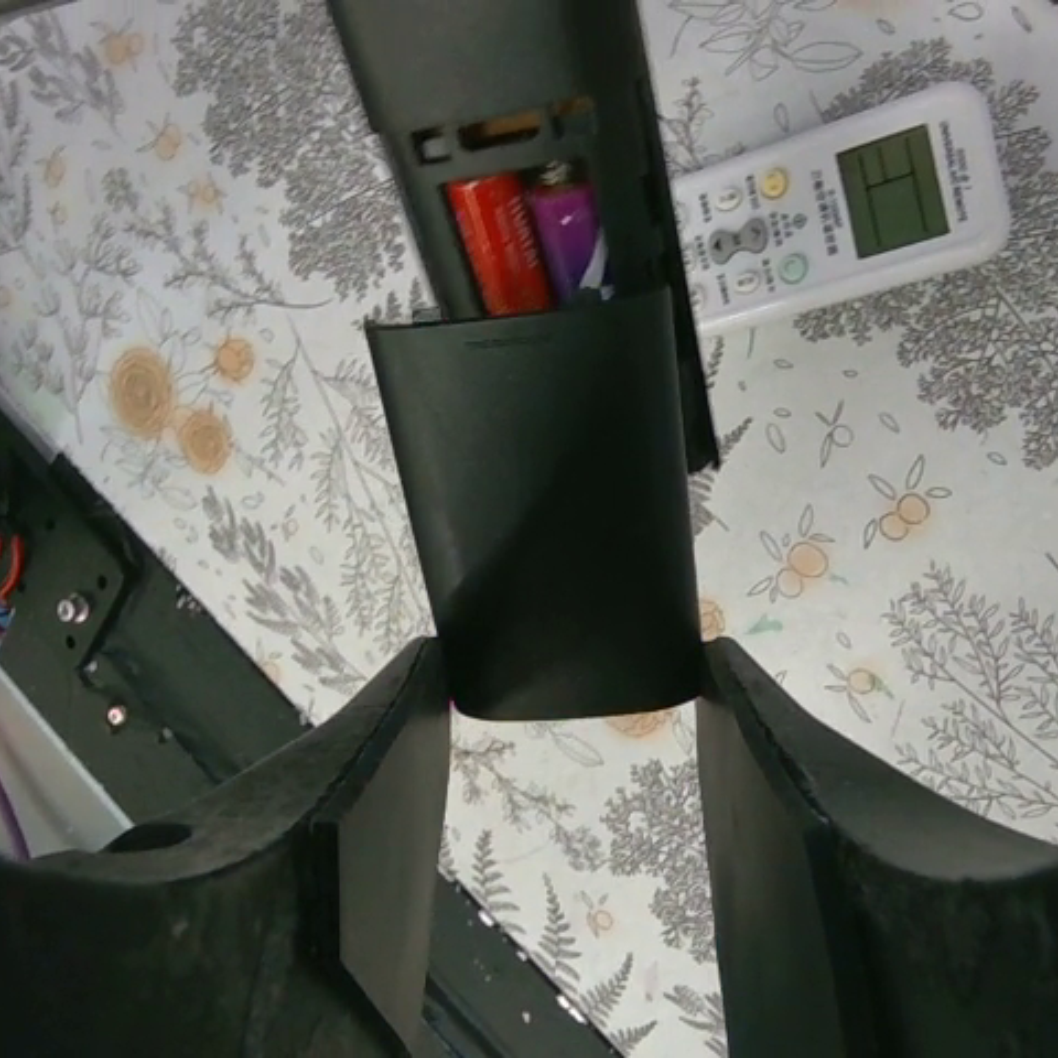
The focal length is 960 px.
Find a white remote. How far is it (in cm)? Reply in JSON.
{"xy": [838, 203], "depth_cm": 27.0}
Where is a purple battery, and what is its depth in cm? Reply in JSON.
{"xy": [563, 232], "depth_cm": 12.8}
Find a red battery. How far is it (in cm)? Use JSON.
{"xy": [492, 241], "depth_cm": 13.1}
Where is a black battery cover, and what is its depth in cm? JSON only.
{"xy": [552, 488], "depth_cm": 12.6}
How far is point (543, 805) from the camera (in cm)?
36.7
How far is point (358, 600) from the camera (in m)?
0.388
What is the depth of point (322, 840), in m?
0.073
